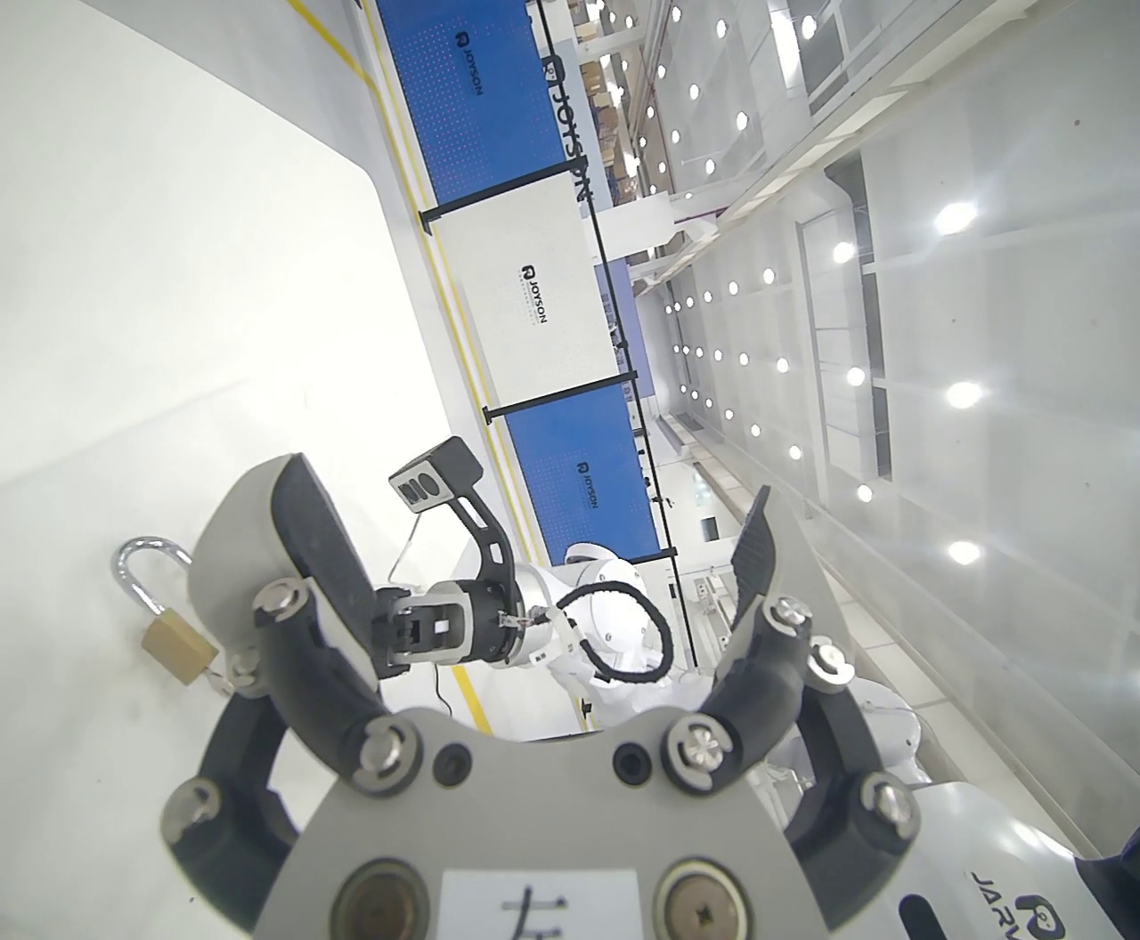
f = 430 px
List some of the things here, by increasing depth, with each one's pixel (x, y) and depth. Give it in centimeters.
- brass padlock: [184, 652]; 21.6 cm
- blue barrier banner: [472, 79]; 231.3 cm
- white barrier banner: [522, 264]; 268.2 cm
- blue barrier banner: [578, 457]; 306.2 cm

